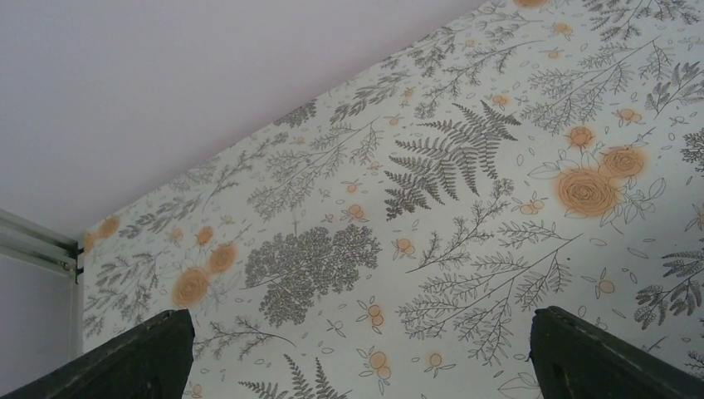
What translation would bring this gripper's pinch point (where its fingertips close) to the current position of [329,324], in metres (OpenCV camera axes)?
(-0.022, 0.069, 0.199)

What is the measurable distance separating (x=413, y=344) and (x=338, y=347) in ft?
0.20

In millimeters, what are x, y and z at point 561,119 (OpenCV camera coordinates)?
(191, -73, 327)

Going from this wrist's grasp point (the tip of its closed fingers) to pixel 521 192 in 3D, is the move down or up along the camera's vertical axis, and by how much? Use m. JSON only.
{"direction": "up", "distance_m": 0.040}

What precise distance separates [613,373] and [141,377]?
9.2cm

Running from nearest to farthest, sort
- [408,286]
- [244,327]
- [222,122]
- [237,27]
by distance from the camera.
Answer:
[408,286] → [244,327] → [237,27] → [222,122]

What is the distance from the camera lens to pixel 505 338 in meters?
0.25

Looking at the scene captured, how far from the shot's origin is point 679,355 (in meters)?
0.22

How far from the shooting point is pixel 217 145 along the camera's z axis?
442 mm

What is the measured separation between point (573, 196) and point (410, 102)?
18.4 cm

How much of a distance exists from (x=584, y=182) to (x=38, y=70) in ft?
1.55

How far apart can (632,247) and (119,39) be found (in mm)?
452

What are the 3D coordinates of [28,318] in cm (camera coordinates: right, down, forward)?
(-34.2, 12.6, 37.5)

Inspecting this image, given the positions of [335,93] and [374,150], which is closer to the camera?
[374,150]

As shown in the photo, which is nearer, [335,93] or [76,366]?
[76,366]

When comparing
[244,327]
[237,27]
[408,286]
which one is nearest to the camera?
[408,286]

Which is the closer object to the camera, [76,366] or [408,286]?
[76,366]

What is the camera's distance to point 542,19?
39.5 cm

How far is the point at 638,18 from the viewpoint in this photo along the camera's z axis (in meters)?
0.36

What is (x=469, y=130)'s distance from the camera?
0.35 meters

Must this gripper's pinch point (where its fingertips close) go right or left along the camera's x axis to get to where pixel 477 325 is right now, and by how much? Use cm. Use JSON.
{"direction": "right", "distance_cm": 8.9}

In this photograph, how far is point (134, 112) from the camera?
0.37 metres

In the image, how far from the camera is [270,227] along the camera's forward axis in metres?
0.36

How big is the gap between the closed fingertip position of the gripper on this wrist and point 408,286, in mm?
204

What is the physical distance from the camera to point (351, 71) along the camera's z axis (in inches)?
17.43

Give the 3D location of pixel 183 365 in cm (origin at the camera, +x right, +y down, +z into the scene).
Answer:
(-4.3, 4.2, 9.1)

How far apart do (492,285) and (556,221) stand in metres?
0.07
